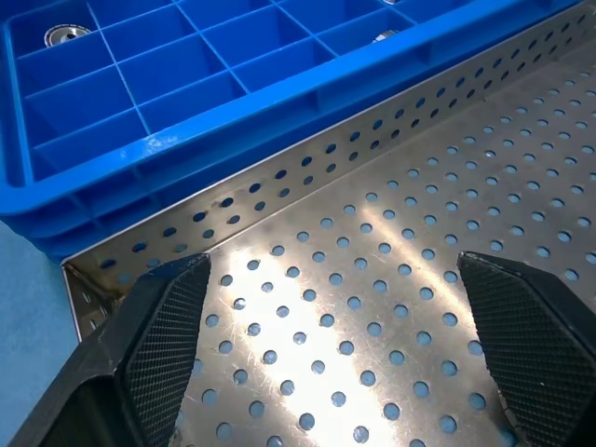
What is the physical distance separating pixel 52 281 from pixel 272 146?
14.3 cm

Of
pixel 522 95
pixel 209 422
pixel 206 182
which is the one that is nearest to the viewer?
pixel 209 422

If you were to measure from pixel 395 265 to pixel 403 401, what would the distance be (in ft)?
0.215

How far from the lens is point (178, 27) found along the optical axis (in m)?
0.293

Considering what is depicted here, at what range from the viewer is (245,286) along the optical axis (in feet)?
0.629

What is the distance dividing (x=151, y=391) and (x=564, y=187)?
24.1 cm

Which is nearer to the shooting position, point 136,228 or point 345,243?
point 136,228

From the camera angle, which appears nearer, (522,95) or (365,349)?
(365,349)

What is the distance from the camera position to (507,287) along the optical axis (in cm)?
8.0

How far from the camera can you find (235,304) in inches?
7.36

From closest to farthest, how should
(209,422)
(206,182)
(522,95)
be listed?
1. (209,422)
2. (206,182)
3. (522,95)

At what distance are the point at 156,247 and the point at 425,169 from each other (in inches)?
6.37

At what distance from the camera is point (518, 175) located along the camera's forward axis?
220mm

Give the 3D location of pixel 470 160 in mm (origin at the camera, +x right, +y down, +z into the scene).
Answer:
(110, -39, 228)

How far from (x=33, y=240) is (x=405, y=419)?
184mm

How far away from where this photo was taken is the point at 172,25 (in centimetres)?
29.1

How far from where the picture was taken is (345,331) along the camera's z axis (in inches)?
6.89

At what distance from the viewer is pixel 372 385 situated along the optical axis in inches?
6.33

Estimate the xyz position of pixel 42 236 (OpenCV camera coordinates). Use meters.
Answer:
(-0.115, 0.006, 0.166)

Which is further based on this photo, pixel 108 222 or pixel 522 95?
pixel 522 95

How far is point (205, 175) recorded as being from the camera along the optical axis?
192 mm

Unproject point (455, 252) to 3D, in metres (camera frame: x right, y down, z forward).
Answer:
(0.086, 0.016, 0.195)

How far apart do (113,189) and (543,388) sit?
0.172m
